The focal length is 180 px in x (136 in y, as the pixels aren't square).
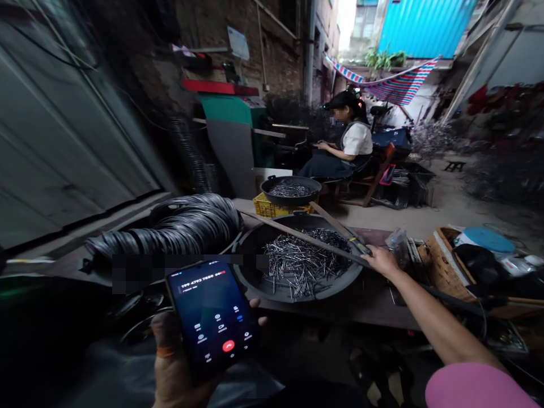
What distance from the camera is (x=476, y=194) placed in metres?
1.53

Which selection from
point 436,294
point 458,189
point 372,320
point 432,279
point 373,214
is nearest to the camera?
point 436,294

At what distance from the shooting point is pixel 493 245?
0.35 meters

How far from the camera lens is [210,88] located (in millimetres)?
1272

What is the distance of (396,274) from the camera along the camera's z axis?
1.131 ft

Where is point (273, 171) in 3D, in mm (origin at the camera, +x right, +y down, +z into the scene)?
(29, -372, 1644)

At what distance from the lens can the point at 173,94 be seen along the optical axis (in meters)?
1.83

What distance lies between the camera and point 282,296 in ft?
1.66

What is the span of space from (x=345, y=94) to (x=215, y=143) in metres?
1.06

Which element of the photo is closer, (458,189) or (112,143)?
(112,143)

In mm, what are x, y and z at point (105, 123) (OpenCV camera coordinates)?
(-887, -594, 1335)

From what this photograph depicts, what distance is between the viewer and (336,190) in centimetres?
156.6

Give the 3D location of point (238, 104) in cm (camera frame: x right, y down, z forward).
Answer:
(-20.2, -87.8, 133.1)

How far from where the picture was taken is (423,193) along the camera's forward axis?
1.49 metres

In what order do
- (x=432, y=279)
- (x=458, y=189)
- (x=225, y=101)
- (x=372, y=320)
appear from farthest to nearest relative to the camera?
(x=458, y=189) > (x=225, y=101) > (x=432, y=279) > (x=372, y=320)

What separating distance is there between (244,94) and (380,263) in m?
1.54

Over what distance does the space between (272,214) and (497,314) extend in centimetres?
130.6

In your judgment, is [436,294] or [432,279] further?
[432,279]

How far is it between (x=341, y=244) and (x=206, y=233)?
0.44 meters

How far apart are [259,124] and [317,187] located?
2.504ft

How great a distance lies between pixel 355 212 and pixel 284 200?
689 mm

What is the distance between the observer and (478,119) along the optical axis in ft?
9.42

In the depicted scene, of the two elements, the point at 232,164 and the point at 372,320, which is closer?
the point at 372,320
